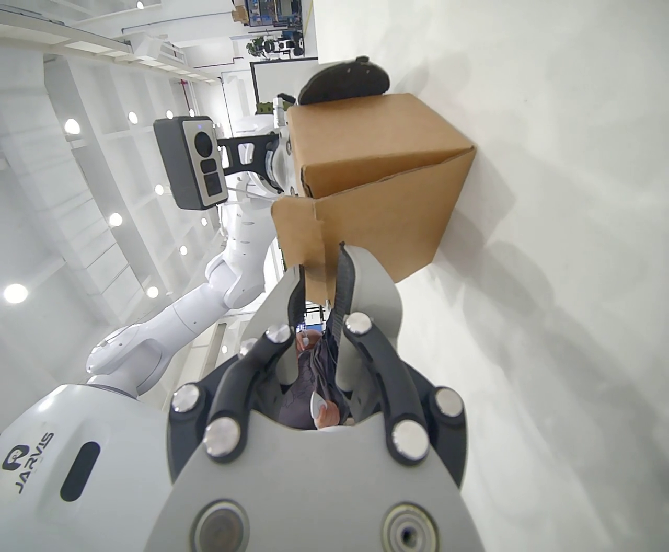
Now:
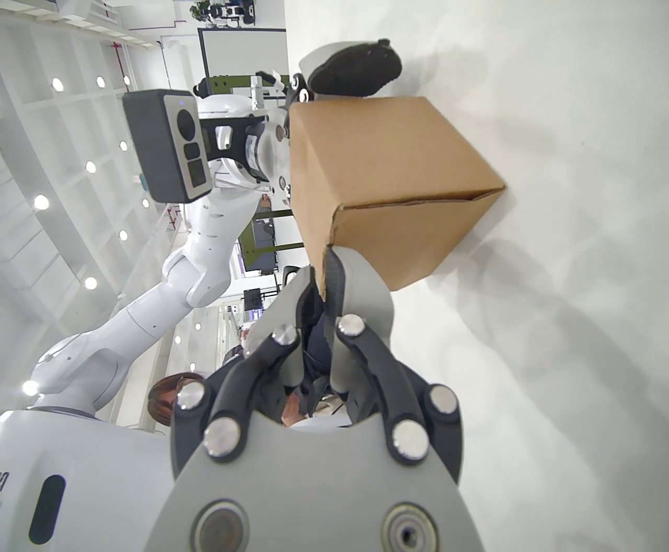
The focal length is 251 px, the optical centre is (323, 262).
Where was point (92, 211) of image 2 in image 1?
[158, 228]
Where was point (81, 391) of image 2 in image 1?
[127, 374]
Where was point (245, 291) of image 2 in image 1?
hidden
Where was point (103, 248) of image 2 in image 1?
[166, 260]
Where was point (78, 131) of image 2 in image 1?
[150, 158]
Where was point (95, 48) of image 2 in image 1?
[165, 85]
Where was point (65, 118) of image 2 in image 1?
[139, 147]
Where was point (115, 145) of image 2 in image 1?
hidden
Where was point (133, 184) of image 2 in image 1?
hidden
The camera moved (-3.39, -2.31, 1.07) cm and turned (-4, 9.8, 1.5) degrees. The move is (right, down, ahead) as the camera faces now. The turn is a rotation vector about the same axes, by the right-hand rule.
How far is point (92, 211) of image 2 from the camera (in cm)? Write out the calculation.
In image 1: (158, 228)
Lens distortion: too large to triangulate
Depth by eye ≈ 460.9 cm
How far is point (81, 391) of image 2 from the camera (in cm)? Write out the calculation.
In image 1: (127, 374)
Lens distortion: too large to triangulate
Depth by eye ≈ 40.1 cm
